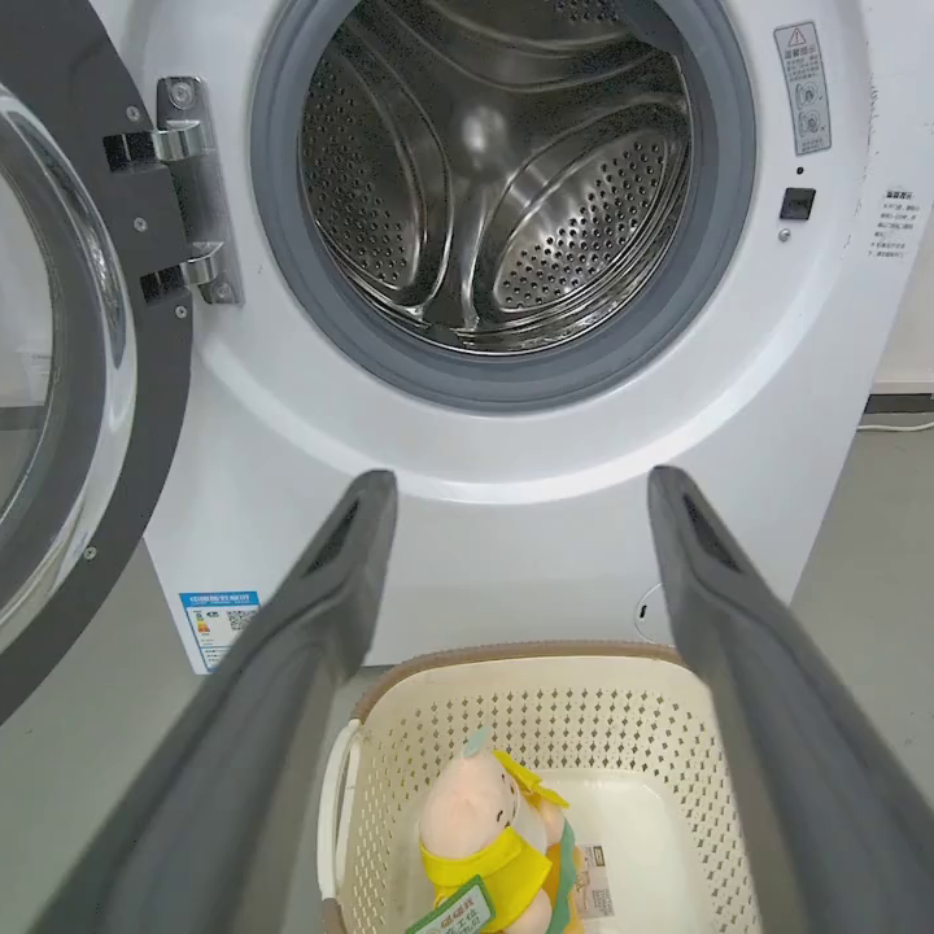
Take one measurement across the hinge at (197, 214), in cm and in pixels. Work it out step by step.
Actual size ~ 13.7 cm
Endpoints: (171, 78), (215, 302)
Size in pixels = sqrt((215 - 171)**2 + (302 - 78)**2) = 228 px
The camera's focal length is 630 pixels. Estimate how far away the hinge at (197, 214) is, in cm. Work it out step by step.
Depth = focal length * actual size / size in pixels = 630 * 13.7 / 228 = 37.9 cm
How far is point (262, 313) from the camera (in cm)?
44.9
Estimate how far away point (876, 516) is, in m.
0.929
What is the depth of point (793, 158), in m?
0.429
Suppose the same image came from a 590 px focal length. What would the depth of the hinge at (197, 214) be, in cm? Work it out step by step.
Depth = focal length * actual size / size in pixels = 590 * 13.7 / 228 = 35.5 cm
